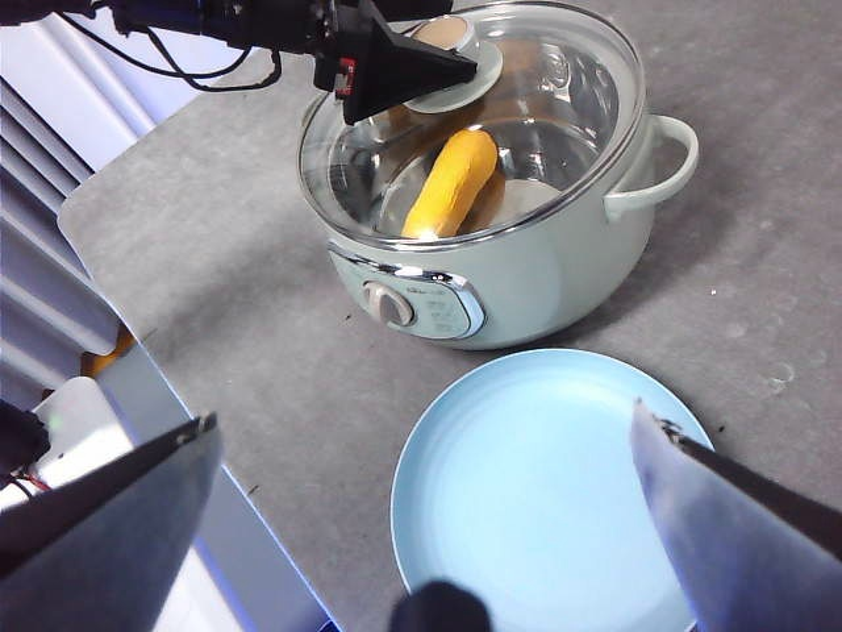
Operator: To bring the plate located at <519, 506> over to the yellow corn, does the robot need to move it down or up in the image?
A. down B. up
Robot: B.
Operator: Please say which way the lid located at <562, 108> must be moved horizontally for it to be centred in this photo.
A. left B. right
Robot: A.
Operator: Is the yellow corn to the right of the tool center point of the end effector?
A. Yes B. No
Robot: A.
